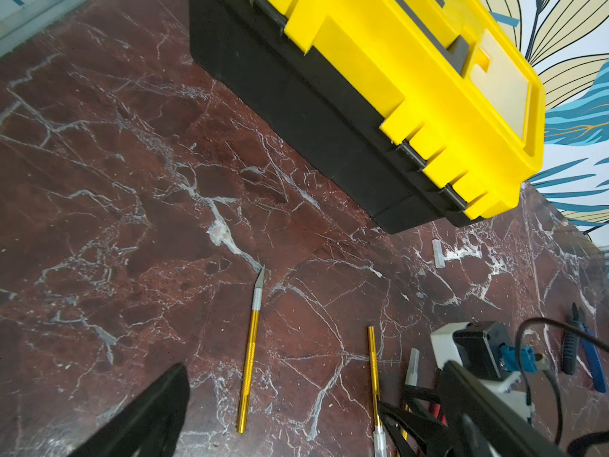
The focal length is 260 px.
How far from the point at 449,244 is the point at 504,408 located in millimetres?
385

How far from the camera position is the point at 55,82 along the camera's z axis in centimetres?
23.7

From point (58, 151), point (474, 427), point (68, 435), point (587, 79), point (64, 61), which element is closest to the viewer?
point (474, 427)

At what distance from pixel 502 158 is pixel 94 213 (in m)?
0.341

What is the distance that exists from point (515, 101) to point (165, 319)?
0.358 metres

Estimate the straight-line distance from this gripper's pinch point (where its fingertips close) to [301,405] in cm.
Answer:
19.1

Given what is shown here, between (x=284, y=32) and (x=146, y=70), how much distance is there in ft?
0.573

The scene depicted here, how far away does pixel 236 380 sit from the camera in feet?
0.764

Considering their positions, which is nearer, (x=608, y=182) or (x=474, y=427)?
(x=474, y=427)

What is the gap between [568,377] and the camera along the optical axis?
1.474 ft

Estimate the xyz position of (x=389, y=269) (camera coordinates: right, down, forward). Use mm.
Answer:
(115, 52, 340)

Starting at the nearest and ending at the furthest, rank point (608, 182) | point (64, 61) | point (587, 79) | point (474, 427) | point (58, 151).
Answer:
point (474, 427) < point (58, 151) < point (64, 61) < point (587, 79) < point (608, 182)

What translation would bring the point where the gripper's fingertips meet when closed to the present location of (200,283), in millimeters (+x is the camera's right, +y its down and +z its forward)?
(-100, -2, 147)

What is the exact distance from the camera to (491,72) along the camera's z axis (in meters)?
0.217

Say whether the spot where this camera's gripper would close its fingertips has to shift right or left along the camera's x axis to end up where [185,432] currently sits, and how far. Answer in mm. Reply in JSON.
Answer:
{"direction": "left", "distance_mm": 99}

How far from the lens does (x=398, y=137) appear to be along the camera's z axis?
20.8 cm

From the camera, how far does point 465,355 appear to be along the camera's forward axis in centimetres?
18.7

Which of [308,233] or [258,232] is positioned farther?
[308,233]

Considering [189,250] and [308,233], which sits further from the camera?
[308,233]

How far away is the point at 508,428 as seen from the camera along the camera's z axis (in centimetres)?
6.2

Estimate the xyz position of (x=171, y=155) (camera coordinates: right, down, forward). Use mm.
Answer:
(-134, -69, 262)

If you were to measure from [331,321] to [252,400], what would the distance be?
105 mm

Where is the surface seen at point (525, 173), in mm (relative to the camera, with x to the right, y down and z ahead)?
(180, -42, 201)

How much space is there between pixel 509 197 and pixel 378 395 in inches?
9.06

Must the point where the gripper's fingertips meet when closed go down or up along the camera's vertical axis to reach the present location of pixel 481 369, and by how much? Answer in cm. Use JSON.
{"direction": "down", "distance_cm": 4.7}

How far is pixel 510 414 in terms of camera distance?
0.217 ft

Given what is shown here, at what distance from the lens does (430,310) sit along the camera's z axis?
13.89 inches
